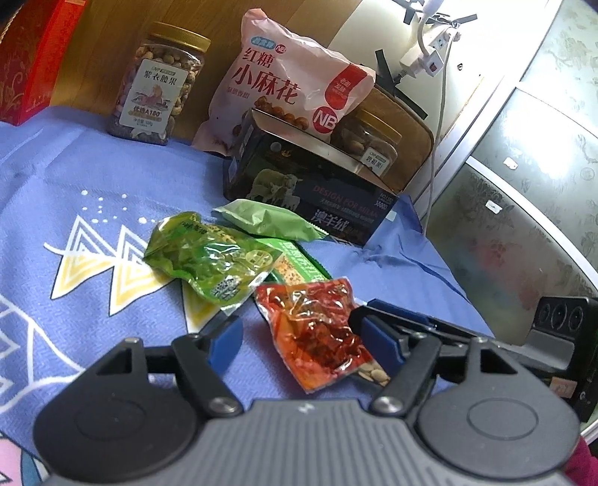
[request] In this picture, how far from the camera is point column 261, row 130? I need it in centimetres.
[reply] 24.7 cm
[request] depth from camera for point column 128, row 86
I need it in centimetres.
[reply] 23.3 cm
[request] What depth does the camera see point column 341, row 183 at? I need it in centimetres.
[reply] 30.4 cm
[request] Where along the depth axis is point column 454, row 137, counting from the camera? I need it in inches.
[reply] 23.6 in
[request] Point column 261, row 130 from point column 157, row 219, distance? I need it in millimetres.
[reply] 130 mm
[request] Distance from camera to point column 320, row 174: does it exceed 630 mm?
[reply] no
